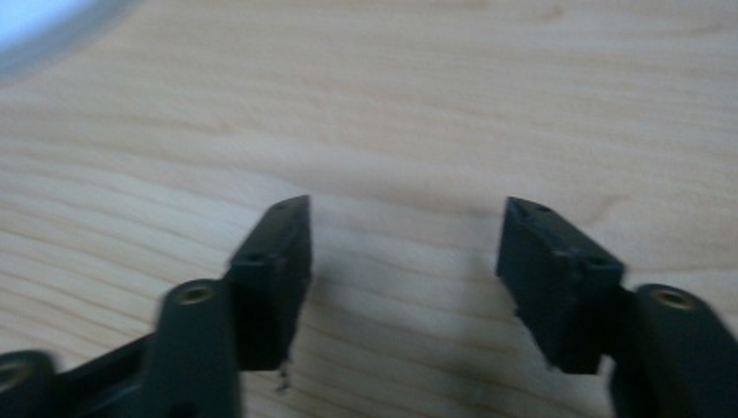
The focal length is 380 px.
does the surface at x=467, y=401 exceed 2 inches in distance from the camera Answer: yes
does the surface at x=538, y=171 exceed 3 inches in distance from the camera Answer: yes
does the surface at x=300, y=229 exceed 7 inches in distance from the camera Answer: no
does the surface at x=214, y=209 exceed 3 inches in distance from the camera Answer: yes
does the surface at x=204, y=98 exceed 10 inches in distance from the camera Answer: no
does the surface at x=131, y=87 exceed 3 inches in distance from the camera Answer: yes
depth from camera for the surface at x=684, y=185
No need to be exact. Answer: 5 inches
